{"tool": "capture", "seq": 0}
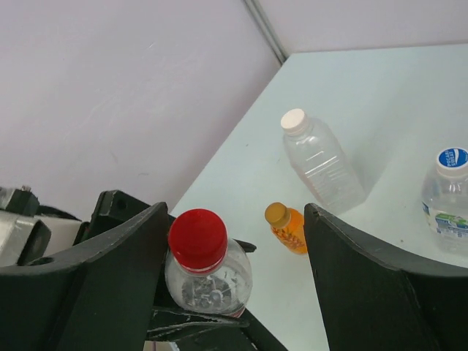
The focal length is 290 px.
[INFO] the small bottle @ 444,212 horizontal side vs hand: right
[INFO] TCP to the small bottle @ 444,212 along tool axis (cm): 9.0
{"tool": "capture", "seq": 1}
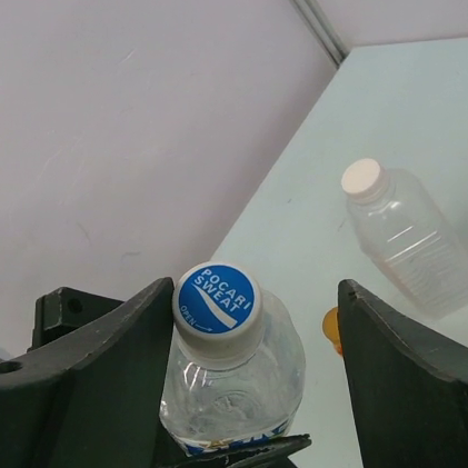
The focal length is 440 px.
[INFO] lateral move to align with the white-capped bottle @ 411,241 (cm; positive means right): 14.5
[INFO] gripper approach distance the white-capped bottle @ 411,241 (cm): 17.3
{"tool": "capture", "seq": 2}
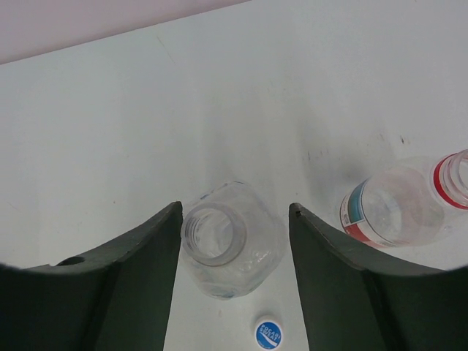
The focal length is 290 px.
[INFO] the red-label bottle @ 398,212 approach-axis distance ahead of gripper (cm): 2.1
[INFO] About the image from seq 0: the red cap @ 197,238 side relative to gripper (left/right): left
